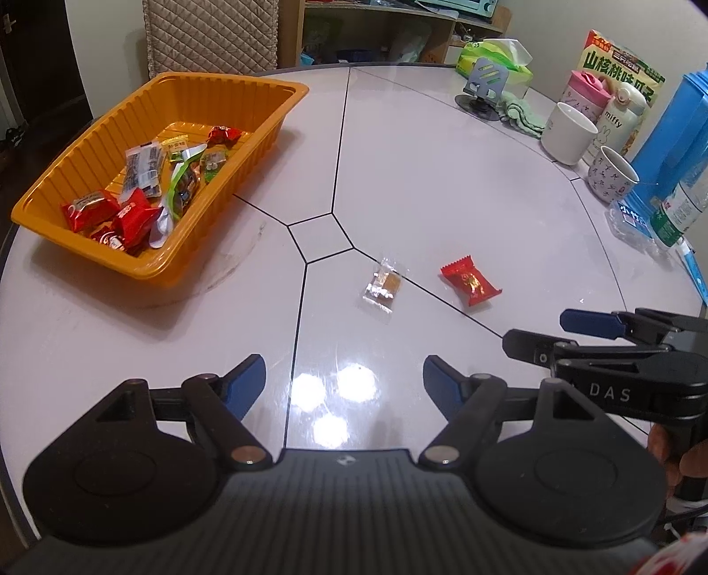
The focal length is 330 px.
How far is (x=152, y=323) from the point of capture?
225mm

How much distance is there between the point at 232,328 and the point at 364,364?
101 mm

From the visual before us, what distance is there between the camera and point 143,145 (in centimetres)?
30.1

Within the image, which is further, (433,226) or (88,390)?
(433,226)

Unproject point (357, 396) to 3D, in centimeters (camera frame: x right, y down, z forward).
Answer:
(0.8, 8.0, 22.0)

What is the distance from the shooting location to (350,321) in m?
0.250

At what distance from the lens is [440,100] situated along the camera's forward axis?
1.595 feet

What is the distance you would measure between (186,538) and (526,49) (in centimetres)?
153.8

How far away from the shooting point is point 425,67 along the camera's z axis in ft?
1.883

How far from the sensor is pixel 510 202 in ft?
1.182

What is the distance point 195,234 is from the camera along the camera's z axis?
238mm

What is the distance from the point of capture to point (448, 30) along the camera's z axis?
3.025 ft

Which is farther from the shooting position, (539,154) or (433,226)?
(539,154)

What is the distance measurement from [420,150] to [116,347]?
1.284ft

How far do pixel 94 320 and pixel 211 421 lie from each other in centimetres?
23.0

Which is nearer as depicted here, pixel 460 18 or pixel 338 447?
pixel 338 447

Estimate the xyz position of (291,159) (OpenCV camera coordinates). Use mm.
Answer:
(-60, -133, 344)

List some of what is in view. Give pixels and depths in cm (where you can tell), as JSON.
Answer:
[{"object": "pink tumbler", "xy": [584, 91], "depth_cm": 40.3}, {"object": "water bottle", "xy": [677, 212]}, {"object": "patterned cup", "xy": [613, 179], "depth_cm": 36.7}, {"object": "clear-wrapped brown candy", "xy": [384, 285]}, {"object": "orange tray", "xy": [190, 261], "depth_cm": 25.9}, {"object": "red-wrapped candy", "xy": [471, 281], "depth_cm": 26.4}]
